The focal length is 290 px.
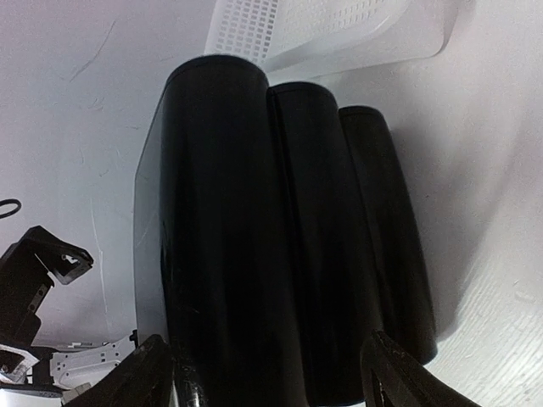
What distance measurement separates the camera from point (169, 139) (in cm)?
13.7

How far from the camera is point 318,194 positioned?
15.0 cm

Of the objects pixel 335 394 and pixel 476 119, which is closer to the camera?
pixel 335 394

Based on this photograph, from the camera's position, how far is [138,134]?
443mm

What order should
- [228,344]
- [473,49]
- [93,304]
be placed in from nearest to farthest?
[228,344], [473,49], [93,304]

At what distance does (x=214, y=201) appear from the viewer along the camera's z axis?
12.2 cm

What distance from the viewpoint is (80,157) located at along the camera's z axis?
413 mm

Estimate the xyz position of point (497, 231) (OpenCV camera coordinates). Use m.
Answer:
(0.149, 0.017, 0.146)

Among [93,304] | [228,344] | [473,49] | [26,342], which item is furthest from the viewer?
[93,304]

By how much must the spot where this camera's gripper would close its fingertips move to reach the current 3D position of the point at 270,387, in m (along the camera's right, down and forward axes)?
(0.001, 0.021, 0.006)

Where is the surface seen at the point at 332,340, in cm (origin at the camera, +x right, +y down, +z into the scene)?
(3.2, 6.5, 12.7)

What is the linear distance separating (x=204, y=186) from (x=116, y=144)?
39.0cm

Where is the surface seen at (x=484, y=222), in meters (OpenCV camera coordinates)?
(0.144, 0.012, 0.156)

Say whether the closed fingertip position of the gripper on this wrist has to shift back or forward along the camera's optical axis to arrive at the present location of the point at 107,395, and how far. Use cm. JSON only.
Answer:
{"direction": "back", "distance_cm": 3.9}

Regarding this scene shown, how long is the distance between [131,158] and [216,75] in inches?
14.51

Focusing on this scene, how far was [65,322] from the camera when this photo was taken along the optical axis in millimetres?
521

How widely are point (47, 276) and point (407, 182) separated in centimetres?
35.4

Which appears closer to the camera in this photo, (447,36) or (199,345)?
(199,345)

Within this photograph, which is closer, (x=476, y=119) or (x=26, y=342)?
(x=476, y=119)

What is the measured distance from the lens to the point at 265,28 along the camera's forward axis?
414 millimetres

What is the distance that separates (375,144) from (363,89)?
9.7 centimetres

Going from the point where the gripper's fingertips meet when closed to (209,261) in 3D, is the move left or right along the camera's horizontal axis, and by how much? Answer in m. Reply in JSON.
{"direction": "left", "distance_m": 0.023}

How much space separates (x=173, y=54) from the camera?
40.9 centimetres

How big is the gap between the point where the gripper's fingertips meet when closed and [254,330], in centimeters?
1.4

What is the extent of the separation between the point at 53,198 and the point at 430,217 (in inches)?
21.21

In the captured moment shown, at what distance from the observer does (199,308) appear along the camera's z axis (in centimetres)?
10.9

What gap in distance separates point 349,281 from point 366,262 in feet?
0.052
